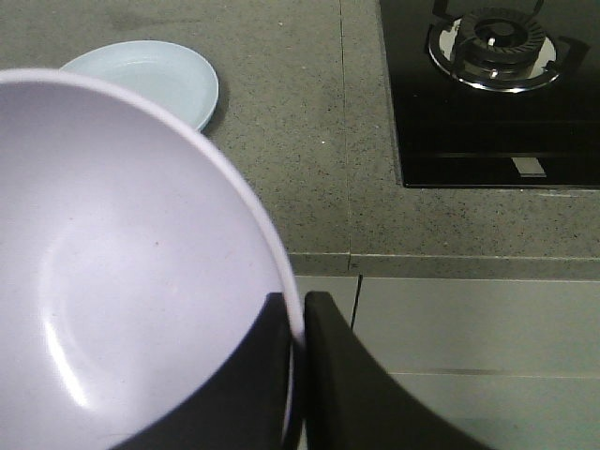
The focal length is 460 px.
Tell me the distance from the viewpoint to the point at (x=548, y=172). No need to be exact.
20 inches
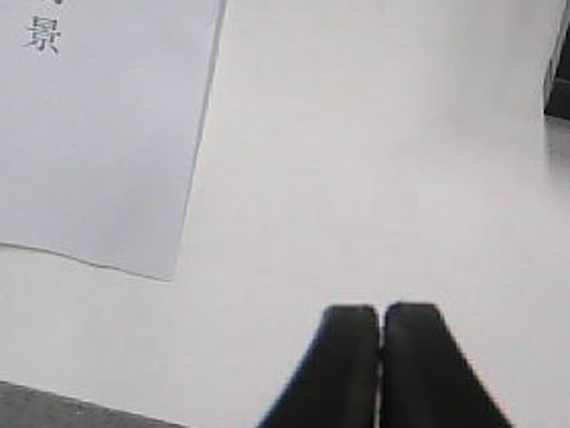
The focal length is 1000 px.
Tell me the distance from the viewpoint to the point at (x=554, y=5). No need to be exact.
22 inches
